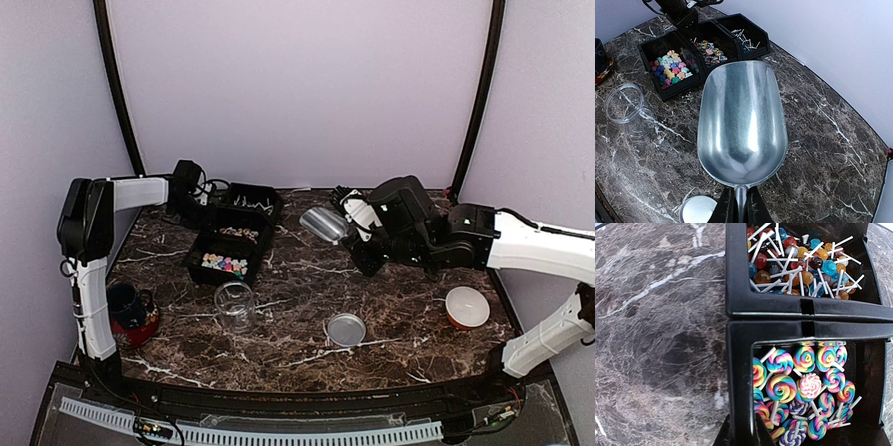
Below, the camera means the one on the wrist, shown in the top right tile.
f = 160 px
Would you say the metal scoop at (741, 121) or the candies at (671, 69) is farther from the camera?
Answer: The candies
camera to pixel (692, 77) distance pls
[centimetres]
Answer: 37 centimetres
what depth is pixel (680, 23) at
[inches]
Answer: 13 inches
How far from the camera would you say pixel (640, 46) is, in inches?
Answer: 13 inches
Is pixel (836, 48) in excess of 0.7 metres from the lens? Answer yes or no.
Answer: No
